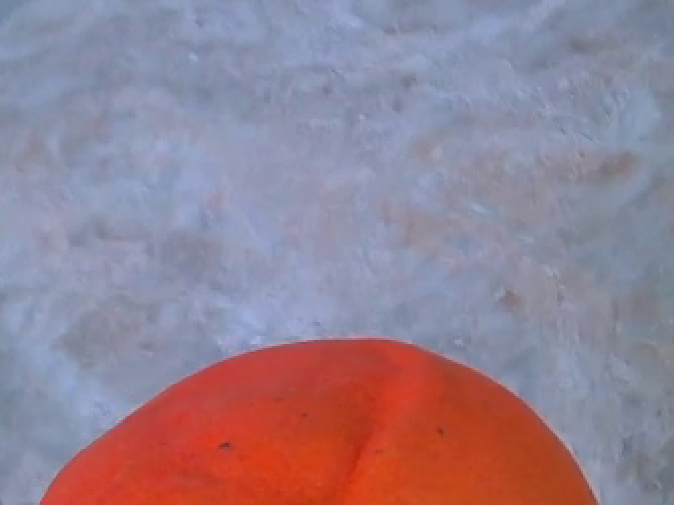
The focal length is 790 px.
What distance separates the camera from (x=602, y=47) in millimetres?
324

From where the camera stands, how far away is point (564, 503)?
76 mm

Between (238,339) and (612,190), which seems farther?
(238,339)

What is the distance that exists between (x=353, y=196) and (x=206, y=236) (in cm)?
7.3

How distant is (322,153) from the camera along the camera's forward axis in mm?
358

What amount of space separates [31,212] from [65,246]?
0.137 feet

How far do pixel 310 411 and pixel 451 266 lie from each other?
227mm

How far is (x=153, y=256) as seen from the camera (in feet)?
1.22

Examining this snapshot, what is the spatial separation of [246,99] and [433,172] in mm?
117

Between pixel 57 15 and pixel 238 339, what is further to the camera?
pixel 57 15

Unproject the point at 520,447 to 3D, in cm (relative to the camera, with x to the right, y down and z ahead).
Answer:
(1.9, 2.0, 8.0)

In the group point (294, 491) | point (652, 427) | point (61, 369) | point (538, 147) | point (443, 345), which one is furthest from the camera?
point (61, 369)

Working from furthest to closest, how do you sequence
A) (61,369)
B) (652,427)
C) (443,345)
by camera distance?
(61,369) > (443,345) > (652,427)

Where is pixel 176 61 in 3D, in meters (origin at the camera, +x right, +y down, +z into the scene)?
(-0.088, -0.103, 0.438)

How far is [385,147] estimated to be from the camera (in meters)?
0.34

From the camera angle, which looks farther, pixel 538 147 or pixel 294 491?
pixel 538 147

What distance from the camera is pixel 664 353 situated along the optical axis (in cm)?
25.4

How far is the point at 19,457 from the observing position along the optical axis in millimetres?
345

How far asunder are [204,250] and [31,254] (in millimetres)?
113

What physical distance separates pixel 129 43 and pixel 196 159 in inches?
4.55

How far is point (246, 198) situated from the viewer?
36.5cm

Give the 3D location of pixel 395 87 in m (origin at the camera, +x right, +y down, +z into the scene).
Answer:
(0.025, -0.072, 0.360)

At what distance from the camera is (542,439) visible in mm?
84
